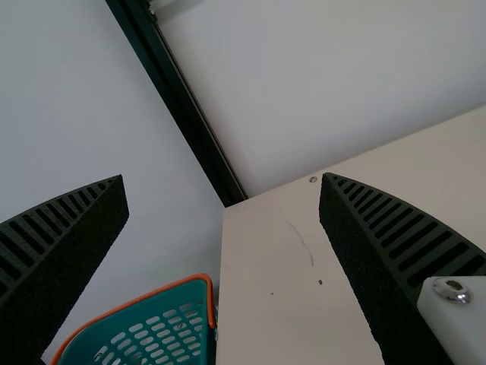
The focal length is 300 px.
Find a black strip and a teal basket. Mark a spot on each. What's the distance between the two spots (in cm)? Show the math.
Black strip: pixel (132, 14), depth ≈ 41.4 cm
Teal basket: pixel (164, 330), depth ≈ 54.0 cm
Difference in the image plane ≈ 50.9 cm
Depth difference = 54.0 − 41.4 = 12.6 cm
Distance = √(difference in the image plane² + depth difference²) = √(50.9² + 12.6²) = 52.4 cm
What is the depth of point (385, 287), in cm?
7.8
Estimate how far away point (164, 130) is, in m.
0.528
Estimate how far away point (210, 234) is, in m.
0.643
